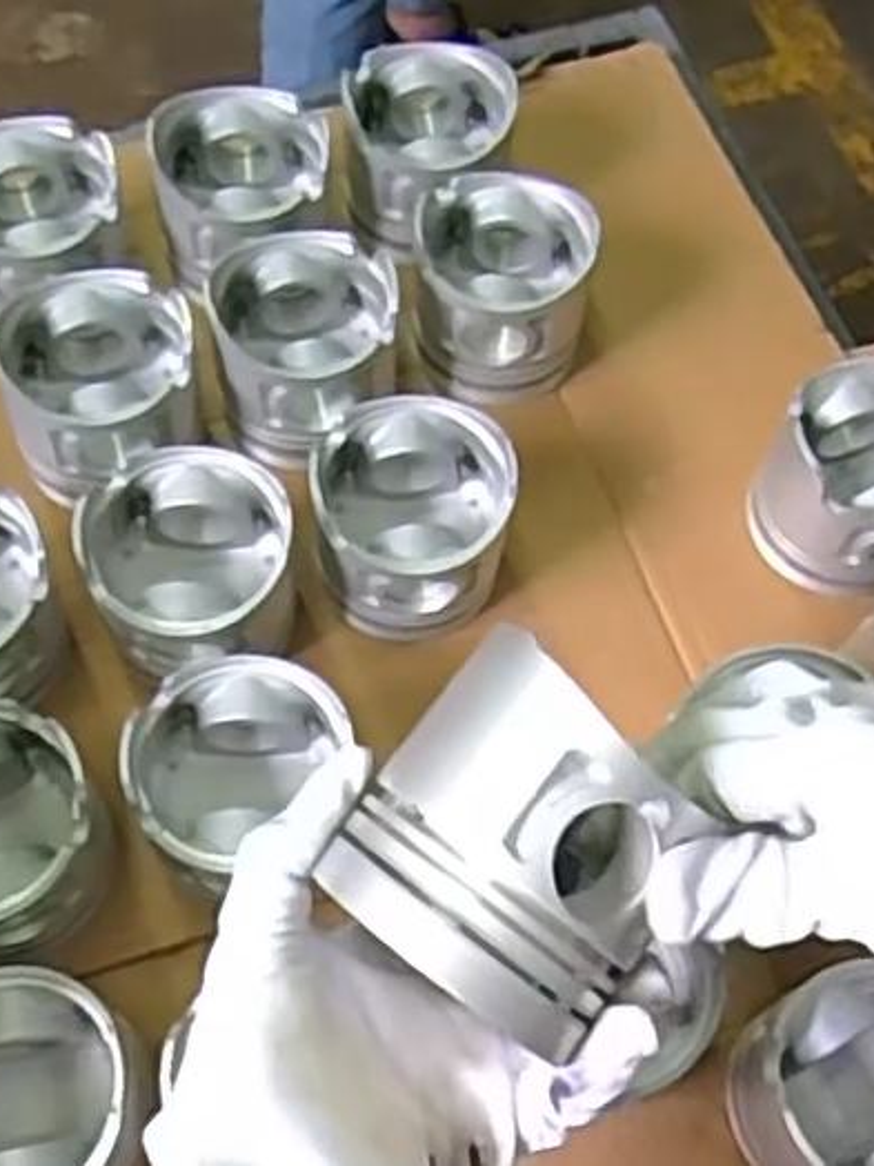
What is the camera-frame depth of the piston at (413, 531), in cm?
65.0
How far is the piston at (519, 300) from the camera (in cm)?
72.7
